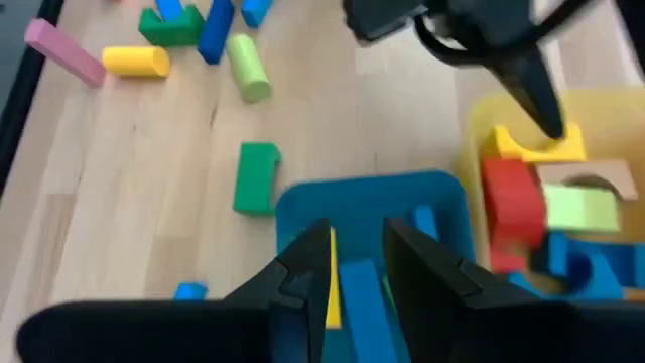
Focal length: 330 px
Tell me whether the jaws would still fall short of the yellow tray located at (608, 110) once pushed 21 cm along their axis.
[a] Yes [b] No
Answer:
b
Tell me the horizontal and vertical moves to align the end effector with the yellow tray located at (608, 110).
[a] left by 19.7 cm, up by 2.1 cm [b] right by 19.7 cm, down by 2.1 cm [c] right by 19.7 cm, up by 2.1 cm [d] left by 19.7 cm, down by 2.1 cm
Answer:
c
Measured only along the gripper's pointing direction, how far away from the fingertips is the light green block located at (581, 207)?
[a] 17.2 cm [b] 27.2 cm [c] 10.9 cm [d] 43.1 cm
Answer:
c
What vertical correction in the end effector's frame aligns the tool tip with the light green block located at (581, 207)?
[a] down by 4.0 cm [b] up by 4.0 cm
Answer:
a
